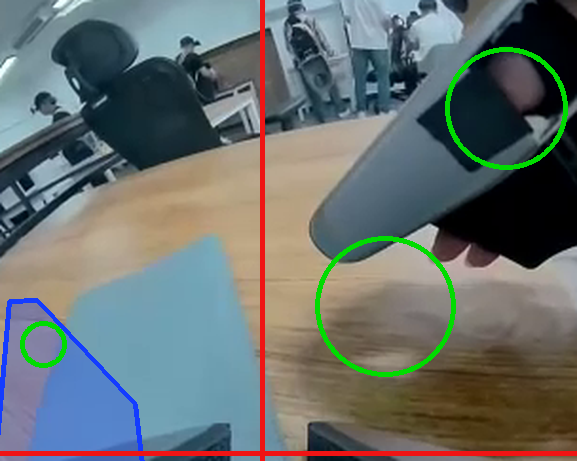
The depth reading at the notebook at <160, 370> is 5 in.
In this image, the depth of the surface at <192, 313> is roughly 7 in.
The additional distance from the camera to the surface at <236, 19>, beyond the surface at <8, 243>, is 124 in.
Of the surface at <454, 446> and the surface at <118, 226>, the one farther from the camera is the surface at <118, 226>.
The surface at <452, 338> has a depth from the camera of 5 in.
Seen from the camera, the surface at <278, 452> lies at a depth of 4 in.
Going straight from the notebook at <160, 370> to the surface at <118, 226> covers 13 in.
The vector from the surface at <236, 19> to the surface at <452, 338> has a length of 193 in.
